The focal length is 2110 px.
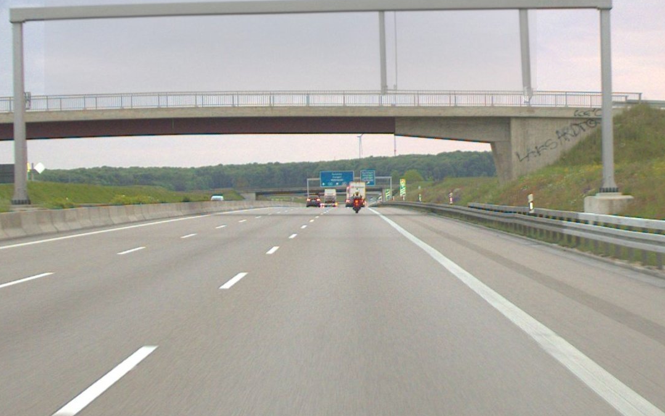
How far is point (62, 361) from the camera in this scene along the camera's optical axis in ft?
61.4

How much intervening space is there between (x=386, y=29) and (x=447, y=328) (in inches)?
2007

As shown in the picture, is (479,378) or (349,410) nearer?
(349,410)

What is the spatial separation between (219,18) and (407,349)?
54.4 metres

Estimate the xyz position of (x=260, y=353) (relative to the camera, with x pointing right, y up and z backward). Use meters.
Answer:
(-0.67, -1.33, -19.56)

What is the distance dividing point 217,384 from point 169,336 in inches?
200

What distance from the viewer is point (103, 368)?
58.5ft

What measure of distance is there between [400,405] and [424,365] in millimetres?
3301

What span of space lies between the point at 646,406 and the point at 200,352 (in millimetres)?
5734

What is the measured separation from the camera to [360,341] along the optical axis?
2071cm

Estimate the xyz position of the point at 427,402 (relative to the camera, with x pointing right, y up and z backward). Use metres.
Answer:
(0.68, -1.38, -15.13)

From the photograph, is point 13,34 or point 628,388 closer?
point 628,388

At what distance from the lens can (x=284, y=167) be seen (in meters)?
73.7

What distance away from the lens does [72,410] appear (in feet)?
47.7

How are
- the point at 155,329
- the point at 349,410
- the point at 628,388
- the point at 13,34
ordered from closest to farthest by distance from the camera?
the point at 349,410, the point at 628,388, the point at 155,329, the point at 13,34

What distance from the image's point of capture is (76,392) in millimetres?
15891

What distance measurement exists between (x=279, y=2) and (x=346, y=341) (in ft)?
175

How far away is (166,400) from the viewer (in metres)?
15.3

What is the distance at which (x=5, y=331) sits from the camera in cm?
2223

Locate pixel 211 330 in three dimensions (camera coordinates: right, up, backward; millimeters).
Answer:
(-1282, -1290, -22437)

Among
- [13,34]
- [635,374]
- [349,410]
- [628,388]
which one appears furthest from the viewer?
[13,34]

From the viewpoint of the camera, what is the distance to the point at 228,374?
56.7 feet

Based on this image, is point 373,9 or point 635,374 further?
point 373,9
